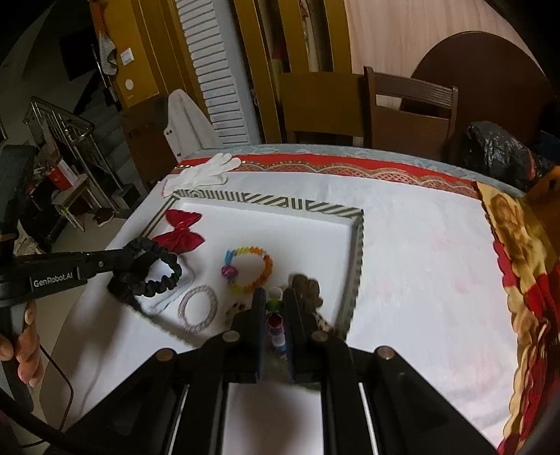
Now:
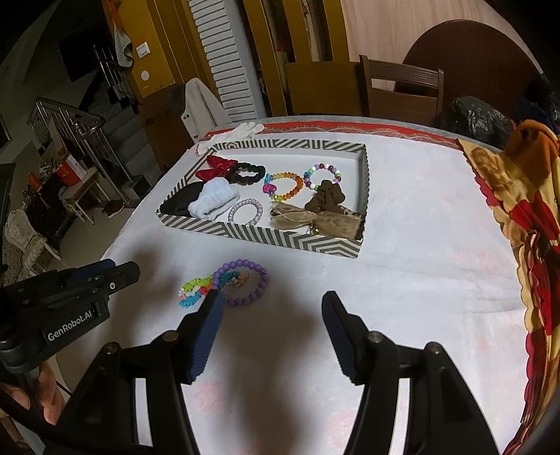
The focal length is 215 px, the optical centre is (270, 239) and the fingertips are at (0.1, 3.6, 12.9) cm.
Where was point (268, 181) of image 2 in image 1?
[229, 260]
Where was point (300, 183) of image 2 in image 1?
[268, 267]
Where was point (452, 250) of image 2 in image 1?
[447, 369]
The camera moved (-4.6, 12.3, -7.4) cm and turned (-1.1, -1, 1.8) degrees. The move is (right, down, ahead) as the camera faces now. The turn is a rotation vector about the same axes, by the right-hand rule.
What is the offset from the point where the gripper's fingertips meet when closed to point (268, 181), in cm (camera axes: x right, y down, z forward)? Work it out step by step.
Same point in image 1: (229, 260)
Lens distortion: small
With the camera's turn undone = (229, 260) rotated by (1.1, 1, -1.8) degrees = (234, 257)
Parallax in y = 257 - 181 = 76 px
Pixels from centre = 257 - 239 = 18 px
Depth = (focal length * move down - pixels from centre * move ahead) / parallax = (215 * 12.3 - 18 * (-7.4)) / 76 = (2644.5 - (-133.2)) / 76 = 2777.7 / 76 = 36.5 cm
Right of the camera ~ -0.3 cm
Down from the camera ~ -10.0 cm
Offset = (right, down, depth) - fingertips = (-0.3, -10.0, 36.5) - (0.1, 3.6, 12.9) = (-0.4, -13.6, 23.6) cm
Would closing now pinch that exact spot? no
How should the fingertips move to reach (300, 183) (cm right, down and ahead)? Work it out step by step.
Same point in image 1: (268, 267)
Lens distortion: small
With the camera's turn undone = (268, 267) rotated by (1.1, 1, -1.8) degrees = (273, 263)
Parallax in y = 263 - 183 = 80 px
Pixels from centre = 263 - 239 = 24 px
Depth = (focal length * move down - pixels from centre * move ahead) / parallax = (215 * 12.3 - 24 * (-7.4)) / 80 = (2644.5 - (-177.6)) / 80 = 2822.1 / 80 = 35.3 cm
Right of the camera ~ 5.0 cm
Down from the camera ~ -9.5 cm
Offset = (right, down, depth) - fingertips = (5.0, -9.5, 35.3) - (0.1, 3.6, 12.9) = (4.9, -13.1, 22.4) cm
Would closing now pinch that exact spot? no
